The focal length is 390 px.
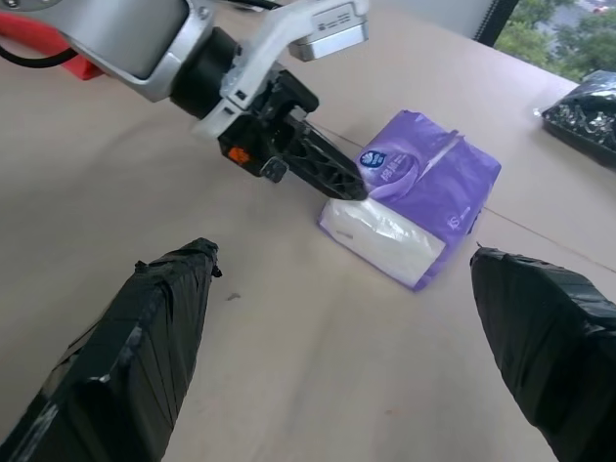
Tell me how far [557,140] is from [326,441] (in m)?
0.42

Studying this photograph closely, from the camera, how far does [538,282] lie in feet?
0.24

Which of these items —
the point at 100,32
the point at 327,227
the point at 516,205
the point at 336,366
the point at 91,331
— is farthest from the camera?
the point at 516,205

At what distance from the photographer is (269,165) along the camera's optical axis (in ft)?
0.72

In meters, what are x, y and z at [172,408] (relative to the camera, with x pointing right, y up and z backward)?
(-0.026, -0.034, -0.073)

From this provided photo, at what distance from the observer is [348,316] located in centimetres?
23.4

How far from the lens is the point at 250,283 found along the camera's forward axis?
0.768 feet

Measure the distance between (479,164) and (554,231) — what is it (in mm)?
118

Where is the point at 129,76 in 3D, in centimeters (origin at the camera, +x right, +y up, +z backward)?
(-8.3, 7.2, -17.7)

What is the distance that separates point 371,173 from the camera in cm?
25.0

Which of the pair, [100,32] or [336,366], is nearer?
[100,32]

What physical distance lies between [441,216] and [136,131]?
0.761ft

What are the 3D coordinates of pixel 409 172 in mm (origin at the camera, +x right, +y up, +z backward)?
(66, 38, -253)

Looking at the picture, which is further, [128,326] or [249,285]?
[249,285]

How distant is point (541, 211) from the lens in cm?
34.4

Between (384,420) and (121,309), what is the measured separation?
172 mm

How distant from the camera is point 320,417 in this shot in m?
0.19

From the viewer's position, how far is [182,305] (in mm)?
77

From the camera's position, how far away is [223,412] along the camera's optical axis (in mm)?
183

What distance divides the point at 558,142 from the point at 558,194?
0.10 metres

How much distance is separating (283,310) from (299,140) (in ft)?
0.32

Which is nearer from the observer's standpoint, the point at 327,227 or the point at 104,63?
the point at 104,63

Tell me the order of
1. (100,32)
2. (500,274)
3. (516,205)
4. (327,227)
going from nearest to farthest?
(500,274)
(100,32)
(327,227)
(516,205)
